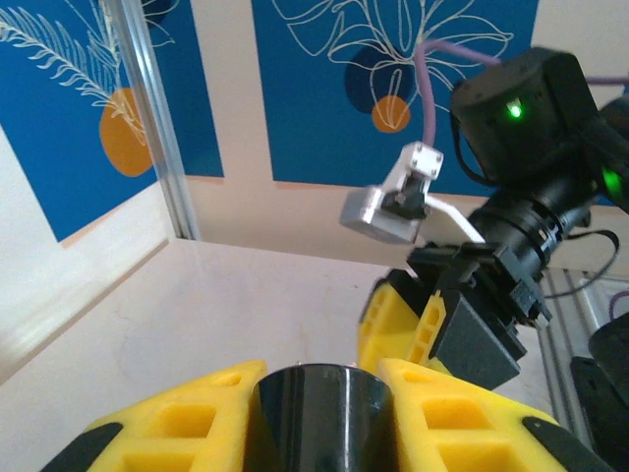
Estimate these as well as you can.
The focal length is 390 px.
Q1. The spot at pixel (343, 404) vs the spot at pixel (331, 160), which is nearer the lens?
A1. The spot at pixel (343, 404) is closest.

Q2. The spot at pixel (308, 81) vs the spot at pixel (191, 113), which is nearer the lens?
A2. The spot at pixel (308, 81) is closest.

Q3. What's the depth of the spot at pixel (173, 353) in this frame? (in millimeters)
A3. Somewhere near 563mm.

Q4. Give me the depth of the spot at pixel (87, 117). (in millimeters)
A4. About 643mm.

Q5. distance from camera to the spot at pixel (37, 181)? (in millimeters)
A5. It's 574mm away.

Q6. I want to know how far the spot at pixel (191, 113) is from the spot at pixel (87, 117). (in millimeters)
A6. Straight line: 183mm.

